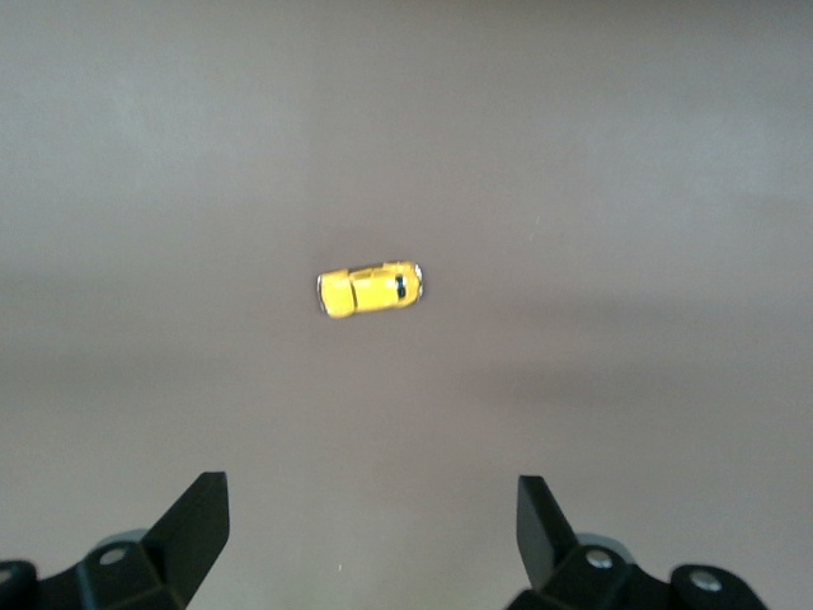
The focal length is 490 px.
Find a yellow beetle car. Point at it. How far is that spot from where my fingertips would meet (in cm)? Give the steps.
Where the fingertips would meet: at (377, 486), depth ≈ 16.4 cm
Yellow beetle car: at (390, 285), depth ≈ 51.2 cm
Forward = object depth - fingertip depth = 51.2 - 16.4 = 34.8 cm
Right of the fingertips ≈ -0.9 cm
Down from the fingertips ≈ -8.2 cm
Straight-line distance = sqrt(forward^2 + right^2 + down^2) = sqrt(34.8^2 + (-0.9)^2 + (-8.2)^2) = 35.8 cm
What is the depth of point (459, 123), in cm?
51.2
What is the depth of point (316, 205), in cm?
52.9
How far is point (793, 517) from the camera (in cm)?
61.4
